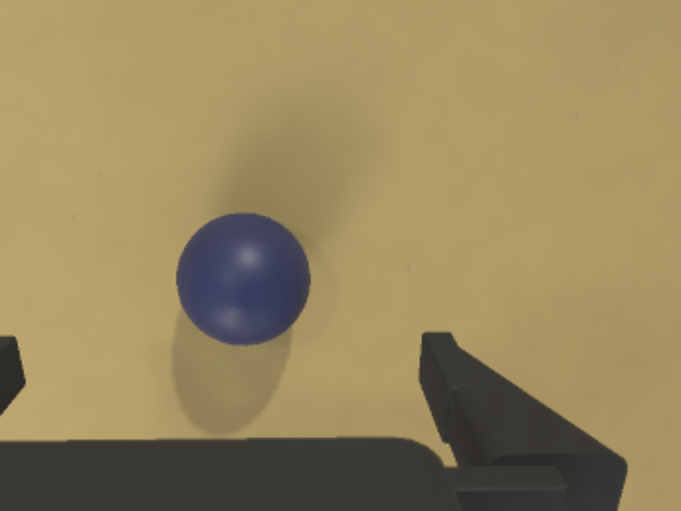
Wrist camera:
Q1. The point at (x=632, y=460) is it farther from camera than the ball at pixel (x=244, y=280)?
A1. Yes.

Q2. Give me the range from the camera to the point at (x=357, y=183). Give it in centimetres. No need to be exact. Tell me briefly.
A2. The camera is separated from the point at (x=357, y=183) by 20 cm.

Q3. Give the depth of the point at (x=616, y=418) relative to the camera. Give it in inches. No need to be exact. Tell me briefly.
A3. Along the camera's viewing axis, the point at (x=616, y=418) is 9 in out.

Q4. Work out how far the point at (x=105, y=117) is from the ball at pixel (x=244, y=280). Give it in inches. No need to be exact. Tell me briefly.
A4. The distance from the point at (x=105, y=117) to the ball at pixel (x=244, y=280) is 3 in.

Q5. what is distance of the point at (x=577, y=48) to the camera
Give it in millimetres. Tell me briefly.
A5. The z-distance from the camera to the point at (x=577, y=48) is 188 mm.

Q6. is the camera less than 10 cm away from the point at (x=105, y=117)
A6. No.

